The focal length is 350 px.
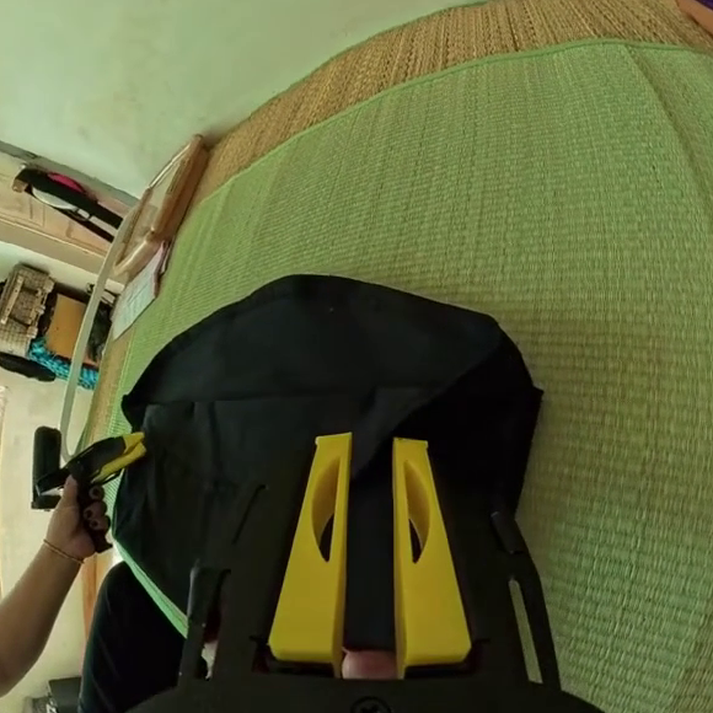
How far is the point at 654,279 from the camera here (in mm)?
193

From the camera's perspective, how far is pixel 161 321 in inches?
30.26

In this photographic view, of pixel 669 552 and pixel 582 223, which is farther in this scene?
pixel 582 223

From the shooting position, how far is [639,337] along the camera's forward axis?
18.9 cm

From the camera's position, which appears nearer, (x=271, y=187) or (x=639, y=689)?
(x=639, y=689)

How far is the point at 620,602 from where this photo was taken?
0.133 m

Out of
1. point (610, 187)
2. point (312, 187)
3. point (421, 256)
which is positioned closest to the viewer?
point (610, 187)

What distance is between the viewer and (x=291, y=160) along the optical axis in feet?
1.983

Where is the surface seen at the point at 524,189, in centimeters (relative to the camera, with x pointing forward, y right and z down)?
(29.1, 15.0, -16.4)

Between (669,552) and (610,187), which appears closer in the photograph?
(669,552)

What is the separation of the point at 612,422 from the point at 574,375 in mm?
41

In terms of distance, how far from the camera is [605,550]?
154 millimetres

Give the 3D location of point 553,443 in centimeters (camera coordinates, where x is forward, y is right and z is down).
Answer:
(20.2, 13.1, 5.2)

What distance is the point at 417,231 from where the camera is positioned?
0.352 meters

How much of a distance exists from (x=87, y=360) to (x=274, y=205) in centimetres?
281.4

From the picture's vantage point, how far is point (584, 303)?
223 millimetres

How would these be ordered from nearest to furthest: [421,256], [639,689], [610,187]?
[639,689] < [610,187] < [421,256]

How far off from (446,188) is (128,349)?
0.956 metres

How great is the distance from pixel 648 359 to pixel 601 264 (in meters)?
0.082

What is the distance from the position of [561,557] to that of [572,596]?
1.07 inches

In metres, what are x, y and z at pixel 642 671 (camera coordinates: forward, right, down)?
(0.101, 0.176, 0.175)

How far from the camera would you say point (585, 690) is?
0.115 meters

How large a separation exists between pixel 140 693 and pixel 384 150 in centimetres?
95.6
